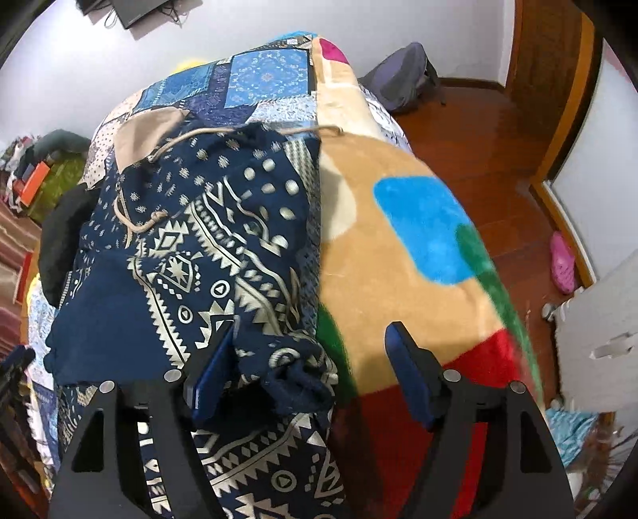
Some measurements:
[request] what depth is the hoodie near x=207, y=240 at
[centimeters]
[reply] Around 14.9 cm
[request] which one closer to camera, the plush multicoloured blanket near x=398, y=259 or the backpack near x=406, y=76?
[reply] The plush multicoloured blanket
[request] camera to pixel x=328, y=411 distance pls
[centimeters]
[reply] Around 10.1 cm
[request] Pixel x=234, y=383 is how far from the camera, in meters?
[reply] Around 0.095 m
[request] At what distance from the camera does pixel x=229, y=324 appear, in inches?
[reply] Around 4.0 in
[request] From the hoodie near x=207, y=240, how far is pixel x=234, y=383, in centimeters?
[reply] Around 9.3 cm
